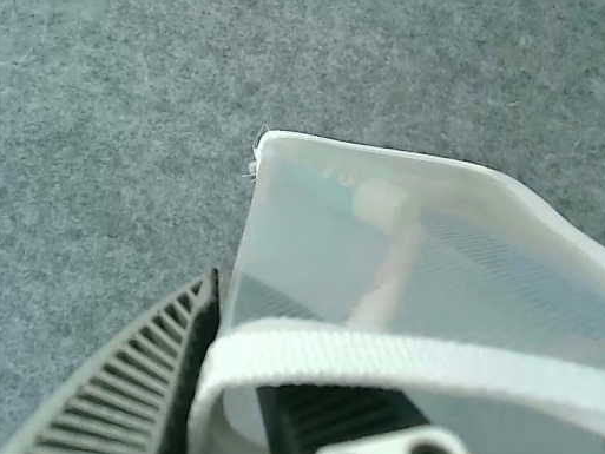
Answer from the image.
depth of the pouch at (x=422, y=261) About 25.1 centimetres.
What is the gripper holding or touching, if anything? Apparently the white-trimmed mesh pouch
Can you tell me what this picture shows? A ridged black and grey gripper is at a translucent white-trimmed mesh pouch with some blurry items visible through it, over a speckled grey felt-like surface.
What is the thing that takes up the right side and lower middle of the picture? It looks like a see-through mesh pouch with white edging.
How far off is pixel (x=530, y=215) from whoever took this picture? 27.1 centimetres.
